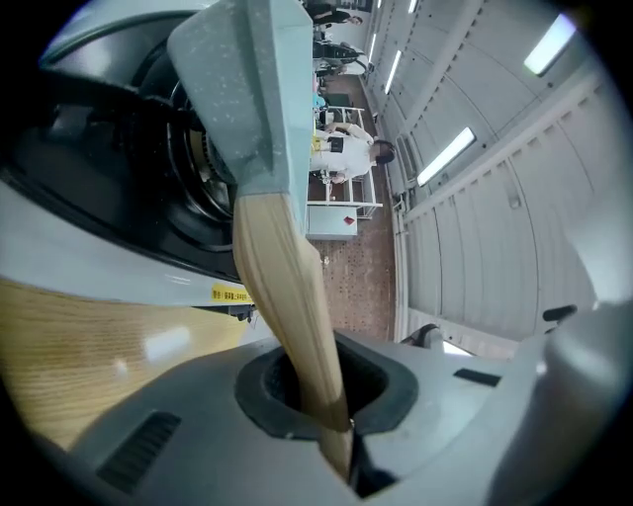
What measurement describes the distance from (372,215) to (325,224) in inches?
46.34

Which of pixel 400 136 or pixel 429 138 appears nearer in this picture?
pixel 429 138

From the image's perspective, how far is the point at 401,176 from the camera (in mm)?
2649

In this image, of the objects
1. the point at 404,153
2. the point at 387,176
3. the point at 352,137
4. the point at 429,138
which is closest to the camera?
the point at 352,137

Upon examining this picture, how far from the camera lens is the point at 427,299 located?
2242mm

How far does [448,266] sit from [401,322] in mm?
1299

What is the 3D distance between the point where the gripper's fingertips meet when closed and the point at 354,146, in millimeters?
1640

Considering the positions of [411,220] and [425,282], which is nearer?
[425,282]

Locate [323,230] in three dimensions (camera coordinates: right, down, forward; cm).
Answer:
(9.4, -39.8, 245.6)

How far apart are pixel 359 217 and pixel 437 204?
147.0cm

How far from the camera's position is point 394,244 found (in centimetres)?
282.0

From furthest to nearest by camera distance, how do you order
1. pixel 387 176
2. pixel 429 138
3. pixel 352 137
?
pixel 387 176
pixel 429 138
pixel 352 137

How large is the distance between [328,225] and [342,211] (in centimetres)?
34.7

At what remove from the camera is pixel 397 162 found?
107.63 inches

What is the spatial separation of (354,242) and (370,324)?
164.0 centimetres

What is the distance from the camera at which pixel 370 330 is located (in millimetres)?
2601

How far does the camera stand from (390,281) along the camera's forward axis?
2754 mm

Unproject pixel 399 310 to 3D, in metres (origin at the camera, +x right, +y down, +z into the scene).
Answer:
(1.512, 1.058, 2.482)

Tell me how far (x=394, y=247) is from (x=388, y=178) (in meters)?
1.679

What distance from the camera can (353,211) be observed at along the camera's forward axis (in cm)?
247.0

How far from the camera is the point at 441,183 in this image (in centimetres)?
190.2

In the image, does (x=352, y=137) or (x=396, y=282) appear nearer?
(x=352, y=137)

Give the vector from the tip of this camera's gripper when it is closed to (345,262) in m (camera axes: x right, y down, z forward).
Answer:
(0.518, 0.099, 2.701)

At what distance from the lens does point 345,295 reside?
8.908 feet

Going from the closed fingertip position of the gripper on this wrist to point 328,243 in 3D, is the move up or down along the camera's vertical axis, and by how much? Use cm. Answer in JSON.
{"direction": "up", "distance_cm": 26.4}

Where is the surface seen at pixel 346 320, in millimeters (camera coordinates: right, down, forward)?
(536, 1255, 2641)
